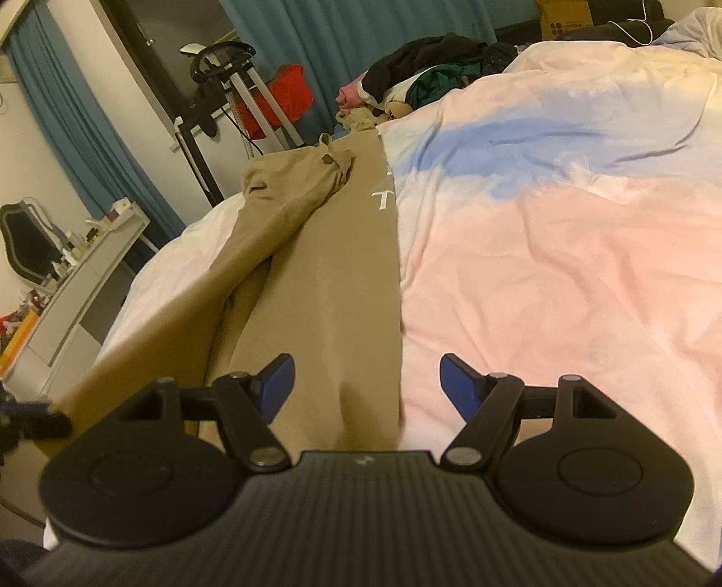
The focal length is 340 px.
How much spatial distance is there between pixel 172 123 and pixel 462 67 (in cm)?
153.5

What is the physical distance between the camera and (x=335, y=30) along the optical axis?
1219mm

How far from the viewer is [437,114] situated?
518 millimetres

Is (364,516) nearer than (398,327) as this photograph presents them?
Yes

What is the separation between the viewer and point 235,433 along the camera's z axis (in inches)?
2.54

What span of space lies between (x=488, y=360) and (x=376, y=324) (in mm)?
89

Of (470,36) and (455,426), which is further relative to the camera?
(470,36)

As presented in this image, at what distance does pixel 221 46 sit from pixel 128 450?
131.5cm

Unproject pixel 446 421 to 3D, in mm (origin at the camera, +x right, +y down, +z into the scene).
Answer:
(50, 88, 193)

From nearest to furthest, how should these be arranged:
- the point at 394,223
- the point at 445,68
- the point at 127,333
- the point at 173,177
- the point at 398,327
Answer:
the point at 398,327 < the point at 394,223 < the point at 127,333 < the point at 445,68 < the point at 173,177

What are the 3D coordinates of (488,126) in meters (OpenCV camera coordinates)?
(0.177, -0.226, 0.429)

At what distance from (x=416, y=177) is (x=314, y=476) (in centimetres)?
39.8

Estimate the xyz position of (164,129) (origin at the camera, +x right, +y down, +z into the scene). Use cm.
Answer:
(-110.4, -82.9, 145.0)

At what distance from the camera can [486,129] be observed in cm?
42.6

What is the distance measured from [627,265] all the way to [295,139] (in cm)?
126.4

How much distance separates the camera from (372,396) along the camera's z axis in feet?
0.699

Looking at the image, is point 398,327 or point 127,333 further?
point 127,333

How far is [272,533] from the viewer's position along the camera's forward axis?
0.041 metres

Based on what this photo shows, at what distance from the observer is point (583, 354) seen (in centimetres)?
17.3

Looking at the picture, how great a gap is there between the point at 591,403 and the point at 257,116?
1.171m

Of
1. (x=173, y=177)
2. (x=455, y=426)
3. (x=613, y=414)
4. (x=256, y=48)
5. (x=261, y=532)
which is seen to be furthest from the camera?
(x=173, y=177)

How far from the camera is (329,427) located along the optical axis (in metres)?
0.203

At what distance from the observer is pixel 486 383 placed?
91mm
